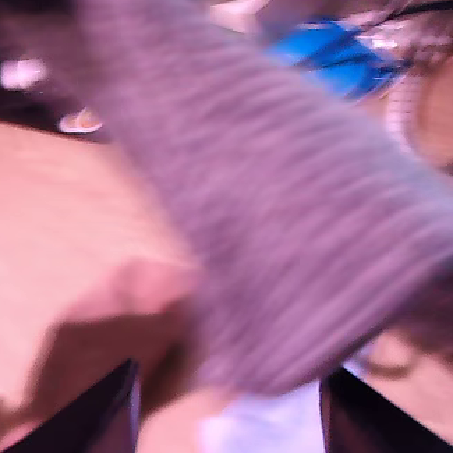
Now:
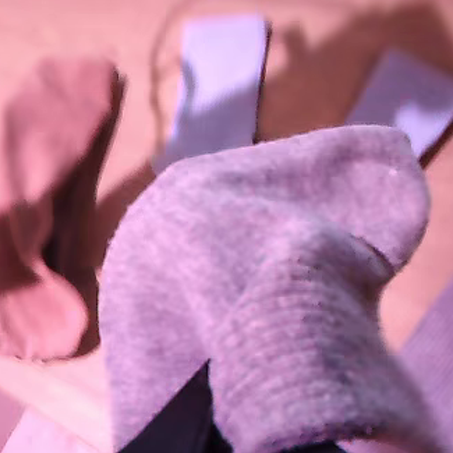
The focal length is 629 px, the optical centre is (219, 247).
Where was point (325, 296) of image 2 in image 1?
moved
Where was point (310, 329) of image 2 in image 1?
moved
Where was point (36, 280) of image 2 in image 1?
out of view
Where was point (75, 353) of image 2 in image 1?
out of view
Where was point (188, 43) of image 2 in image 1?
hidden
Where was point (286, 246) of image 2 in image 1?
moved
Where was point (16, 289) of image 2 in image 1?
out of view
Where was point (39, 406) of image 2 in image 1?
out of view
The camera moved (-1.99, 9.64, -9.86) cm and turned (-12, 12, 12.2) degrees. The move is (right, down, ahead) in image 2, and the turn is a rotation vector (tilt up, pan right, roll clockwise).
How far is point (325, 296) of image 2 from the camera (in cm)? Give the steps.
Same point in image 1: it moved, so can't triangulate
Depth by eye ≈ 10.8 cm
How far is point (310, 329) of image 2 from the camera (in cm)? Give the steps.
Same point in image 1: it moved, so can't triangulate
Depth by eye ≈ 10.2 cm
